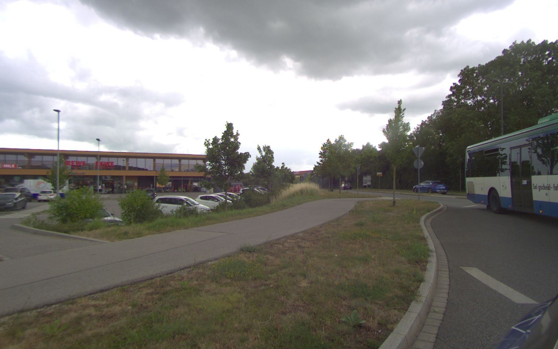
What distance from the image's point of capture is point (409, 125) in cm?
1636

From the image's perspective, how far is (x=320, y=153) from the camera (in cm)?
3989

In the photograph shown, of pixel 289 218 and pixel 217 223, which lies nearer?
pixel 217 223

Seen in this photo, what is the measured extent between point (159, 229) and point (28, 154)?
221ft

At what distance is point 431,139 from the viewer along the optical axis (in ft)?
173

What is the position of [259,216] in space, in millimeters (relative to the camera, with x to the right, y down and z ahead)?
(-725, 1524, 11634)

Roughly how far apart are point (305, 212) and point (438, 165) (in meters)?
40.4

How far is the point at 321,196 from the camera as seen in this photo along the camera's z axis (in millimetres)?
24506

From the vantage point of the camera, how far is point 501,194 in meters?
12.2

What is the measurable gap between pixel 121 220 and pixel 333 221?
24.6 ft

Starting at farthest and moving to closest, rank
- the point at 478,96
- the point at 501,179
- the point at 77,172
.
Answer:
the point at 77,172
the point at 478,96
the point at 501,179

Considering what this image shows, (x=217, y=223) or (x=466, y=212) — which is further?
(x=466, y=212)

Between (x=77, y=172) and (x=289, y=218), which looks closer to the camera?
(x=289, y=218)

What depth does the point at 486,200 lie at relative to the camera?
13.6m

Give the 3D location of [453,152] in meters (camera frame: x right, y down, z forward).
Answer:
(23.48, -2.80, 41.76)

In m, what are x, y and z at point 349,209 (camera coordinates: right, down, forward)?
(3.04, 1.46, 13.34)

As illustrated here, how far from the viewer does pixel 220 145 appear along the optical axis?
1889cm

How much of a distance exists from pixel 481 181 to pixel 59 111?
1213 inches

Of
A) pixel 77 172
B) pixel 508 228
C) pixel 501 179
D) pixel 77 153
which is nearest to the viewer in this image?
pixel 508 228

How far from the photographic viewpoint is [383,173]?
63688 millimetres

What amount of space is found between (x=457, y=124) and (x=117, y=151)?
59.9 metres

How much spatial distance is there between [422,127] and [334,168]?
28422mm

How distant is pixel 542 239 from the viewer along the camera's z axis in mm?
7143
